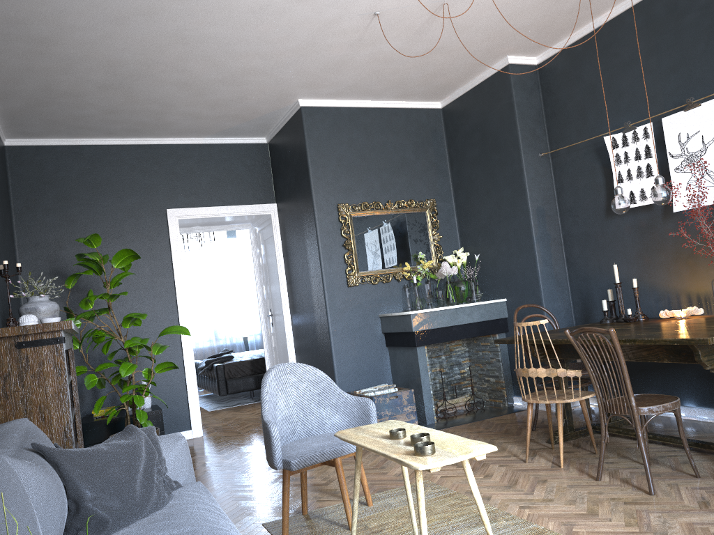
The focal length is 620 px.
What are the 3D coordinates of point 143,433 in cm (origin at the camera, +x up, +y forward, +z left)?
(-60, 239, 83)

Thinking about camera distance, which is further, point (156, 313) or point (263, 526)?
point (156, 313)

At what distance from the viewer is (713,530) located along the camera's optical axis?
2.46 m

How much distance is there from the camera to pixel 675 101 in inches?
165

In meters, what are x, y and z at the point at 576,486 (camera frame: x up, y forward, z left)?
(-1.08, 3.19, -1.13)

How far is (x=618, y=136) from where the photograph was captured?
178 inches

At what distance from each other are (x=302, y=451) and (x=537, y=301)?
2.94 meters

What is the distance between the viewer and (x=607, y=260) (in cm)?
486

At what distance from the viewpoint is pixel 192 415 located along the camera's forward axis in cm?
606

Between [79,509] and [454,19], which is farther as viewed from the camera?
[454,19]

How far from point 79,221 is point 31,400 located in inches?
138

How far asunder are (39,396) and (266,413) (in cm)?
102

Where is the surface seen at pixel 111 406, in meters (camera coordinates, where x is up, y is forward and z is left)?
(-1.22, 5.82, 2.31)

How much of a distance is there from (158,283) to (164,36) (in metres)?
2.68

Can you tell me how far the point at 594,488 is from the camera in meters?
3.12

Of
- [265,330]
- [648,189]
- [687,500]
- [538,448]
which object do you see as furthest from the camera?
[265,330]

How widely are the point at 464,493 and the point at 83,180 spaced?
4610 millimetres

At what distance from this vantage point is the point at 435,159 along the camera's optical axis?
6.16 metres

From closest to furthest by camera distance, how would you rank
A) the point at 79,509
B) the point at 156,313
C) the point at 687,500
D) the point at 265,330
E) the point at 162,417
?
the point at 79,509
the point at 687,500
the point at 162,417
the point at 156,313
the point at 265,330

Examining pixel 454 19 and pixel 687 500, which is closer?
pixel 687 500

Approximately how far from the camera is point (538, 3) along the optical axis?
4308mm

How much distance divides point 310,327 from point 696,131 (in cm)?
361

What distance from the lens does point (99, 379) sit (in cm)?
506
